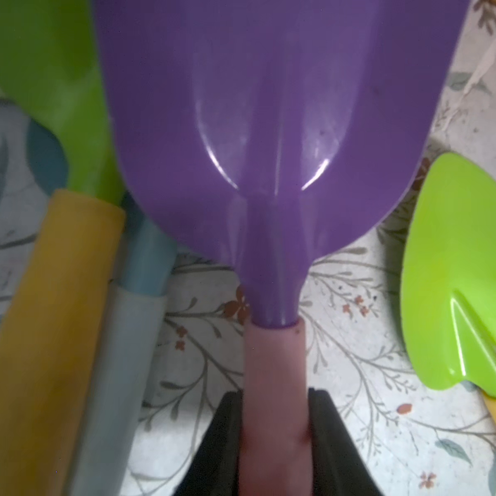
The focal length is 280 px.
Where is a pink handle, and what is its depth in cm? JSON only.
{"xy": [277, 470], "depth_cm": 7.2}
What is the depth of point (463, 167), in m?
0.10
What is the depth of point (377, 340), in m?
0.12
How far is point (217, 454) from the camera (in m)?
0.07
